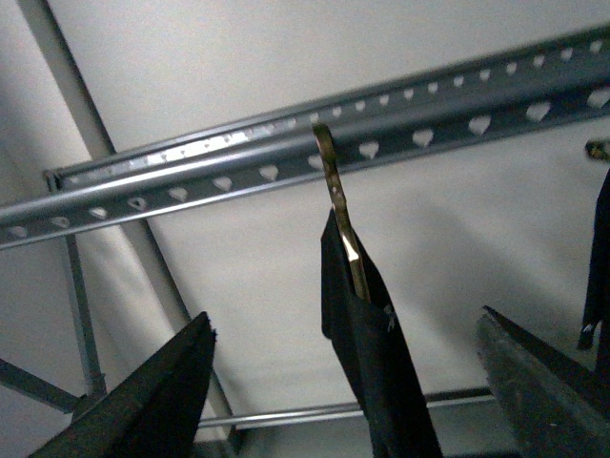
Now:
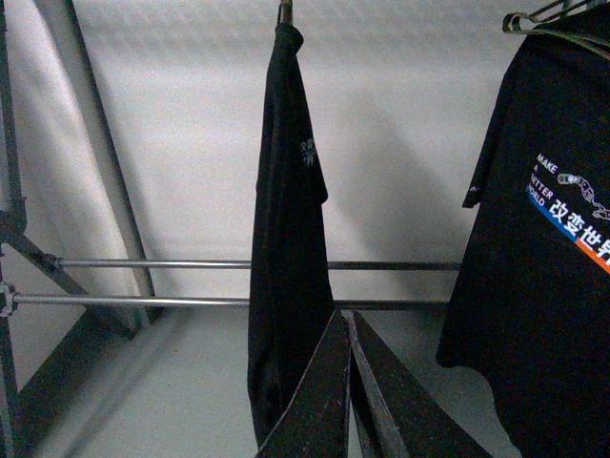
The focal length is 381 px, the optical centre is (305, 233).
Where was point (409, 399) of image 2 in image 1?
on the gripper
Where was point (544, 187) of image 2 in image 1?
out of view
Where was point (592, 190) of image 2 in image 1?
out of view
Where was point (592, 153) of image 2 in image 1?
out of view
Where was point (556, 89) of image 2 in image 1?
out of view
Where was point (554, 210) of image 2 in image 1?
out of view
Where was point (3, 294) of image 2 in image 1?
out of view
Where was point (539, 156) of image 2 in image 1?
out of view
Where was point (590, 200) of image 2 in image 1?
out of view
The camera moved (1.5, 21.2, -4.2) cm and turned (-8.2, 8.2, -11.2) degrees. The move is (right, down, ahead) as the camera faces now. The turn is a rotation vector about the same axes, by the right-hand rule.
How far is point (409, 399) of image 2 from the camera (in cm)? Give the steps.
Same point in image 1: it moves with the camera, so can't triangulate
Depth ≈ 6.7 cm
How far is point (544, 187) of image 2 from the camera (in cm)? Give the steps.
Same point in image 1: out of view, so can't triangulate
Depth ≈ 61.3 cm
